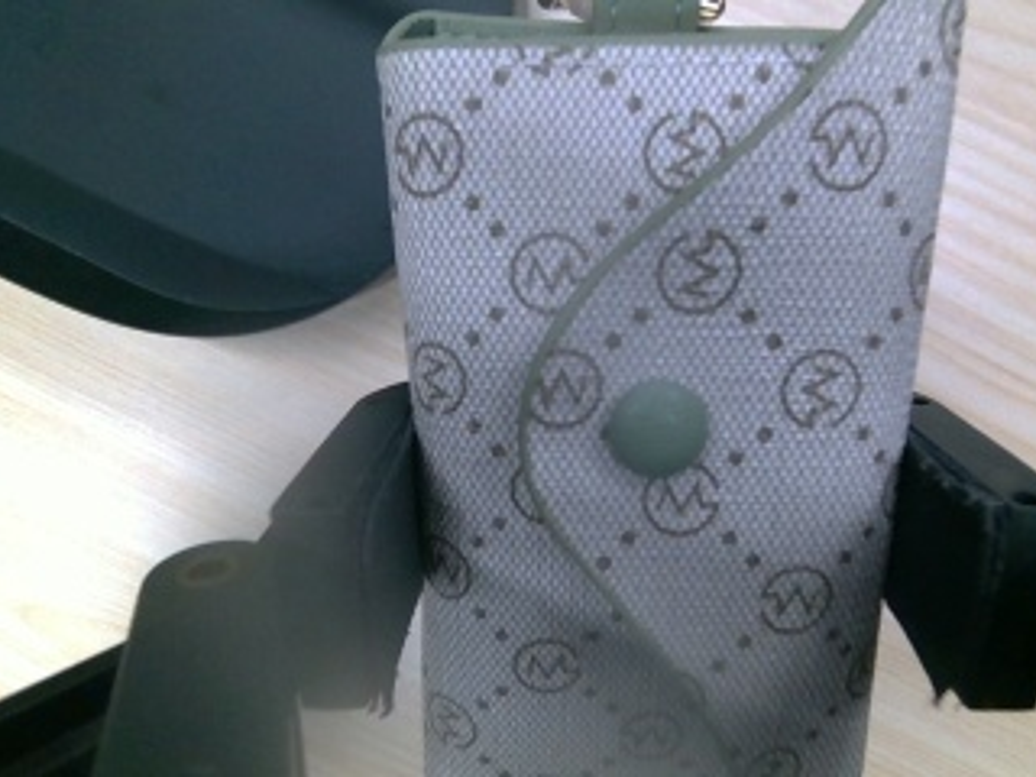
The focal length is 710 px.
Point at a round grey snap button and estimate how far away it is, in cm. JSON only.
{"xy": [658, 422], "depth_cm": 7.1}
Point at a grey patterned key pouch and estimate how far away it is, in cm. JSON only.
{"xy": [668, 179], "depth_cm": 6.6}
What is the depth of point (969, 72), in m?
0.17
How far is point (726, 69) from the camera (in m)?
0.06
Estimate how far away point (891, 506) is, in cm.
8.0
